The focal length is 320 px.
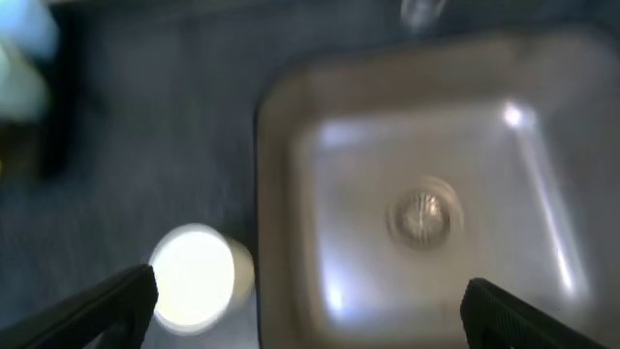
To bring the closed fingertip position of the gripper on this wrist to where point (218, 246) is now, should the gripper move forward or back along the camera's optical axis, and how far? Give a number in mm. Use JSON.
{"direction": "forward", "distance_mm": 161}

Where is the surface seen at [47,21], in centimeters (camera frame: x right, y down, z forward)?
(-34.2, -20.4, 41.3)

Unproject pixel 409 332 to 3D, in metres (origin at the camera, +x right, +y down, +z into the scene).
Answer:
(0.095, 0.146, 0.299)

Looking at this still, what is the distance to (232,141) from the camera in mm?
372

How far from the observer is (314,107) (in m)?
0.402

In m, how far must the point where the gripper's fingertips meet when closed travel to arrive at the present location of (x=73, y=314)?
0.059

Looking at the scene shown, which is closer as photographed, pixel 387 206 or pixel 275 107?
pixel 387 206

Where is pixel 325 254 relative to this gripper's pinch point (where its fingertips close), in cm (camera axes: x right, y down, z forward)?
(1.7, 4.6, 23.5)

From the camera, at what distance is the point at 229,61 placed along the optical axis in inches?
15.92

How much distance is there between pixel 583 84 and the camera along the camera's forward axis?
34.9 cm

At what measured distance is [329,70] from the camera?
392 millimetres

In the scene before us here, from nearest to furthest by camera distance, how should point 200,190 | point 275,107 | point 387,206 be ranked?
point 387,206 < point 200,190 < point 275,107

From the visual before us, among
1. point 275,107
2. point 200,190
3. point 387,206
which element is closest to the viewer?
point 387,206

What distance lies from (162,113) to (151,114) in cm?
1.5

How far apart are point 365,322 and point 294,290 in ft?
0.251

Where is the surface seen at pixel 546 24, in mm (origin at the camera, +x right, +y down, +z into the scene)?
(274, -176, 362)

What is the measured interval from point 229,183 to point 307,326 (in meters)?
0.172

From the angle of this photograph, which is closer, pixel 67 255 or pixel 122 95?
pixel 67 255

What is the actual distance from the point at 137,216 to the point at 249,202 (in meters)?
0.137

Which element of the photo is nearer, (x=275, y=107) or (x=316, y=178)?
(x=316, y=178)

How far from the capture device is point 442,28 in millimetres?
376

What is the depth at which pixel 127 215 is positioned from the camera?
14.56 inches

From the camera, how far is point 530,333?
7.2cm

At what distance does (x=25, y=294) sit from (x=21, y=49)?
0.985 feet

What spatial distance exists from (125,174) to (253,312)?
22.8cm

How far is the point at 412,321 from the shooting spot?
0.989 feet

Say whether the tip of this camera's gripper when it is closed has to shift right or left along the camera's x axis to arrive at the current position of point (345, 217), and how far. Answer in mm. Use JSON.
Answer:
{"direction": "right", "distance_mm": 39}
